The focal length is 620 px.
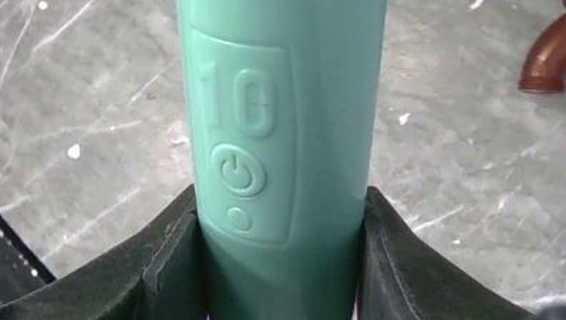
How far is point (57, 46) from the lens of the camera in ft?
1.362

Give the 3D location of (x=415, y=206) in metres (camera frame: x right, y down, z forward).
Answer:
(0.066, 0.023, 0.304)

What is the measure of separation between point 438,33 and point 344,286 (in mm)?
209

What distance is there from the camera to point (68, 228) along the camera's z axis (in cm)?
40.4

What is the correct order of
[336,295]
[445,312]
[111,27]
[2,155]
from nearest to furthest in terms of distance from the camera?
[445,312] → [336,295] → [111,27] → [2,155]

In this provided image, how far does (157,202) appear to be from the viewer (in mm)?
373

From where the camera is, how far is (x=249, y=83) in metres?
0.093

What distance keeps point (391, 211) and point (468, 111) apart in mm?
189

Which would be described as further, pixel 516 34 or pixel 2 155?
pixel 2 155

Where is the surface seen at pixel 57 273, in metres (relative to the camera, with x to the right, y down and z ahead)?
(-0.144, 0.072, 0.406)

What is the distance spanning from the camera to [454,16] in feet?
0.978

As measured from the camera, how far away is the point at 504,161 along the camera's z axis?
28.6 cm

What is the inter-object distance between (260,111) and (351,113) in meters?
0.015

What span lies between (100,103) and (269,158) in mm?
320

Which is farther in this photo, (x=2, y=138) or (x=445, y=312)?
(x=2, y=138)

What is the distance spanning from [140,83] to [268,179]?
11.71 inches

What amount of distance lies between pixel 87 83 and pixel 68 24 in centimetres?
4.5

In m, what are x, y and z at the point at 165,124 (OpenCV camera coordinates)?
(-0.070, -0.022, 0.373)

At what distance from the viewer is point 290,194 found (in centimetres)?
10.4

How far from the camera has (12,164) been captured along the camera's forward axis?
429 mm

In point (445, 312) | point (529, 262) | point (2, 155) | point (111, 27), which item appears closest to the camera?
point (445, 312)

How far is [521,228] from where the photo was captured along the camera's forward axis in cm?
28.2

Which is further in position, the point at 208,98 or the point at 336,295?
the point at 336,295
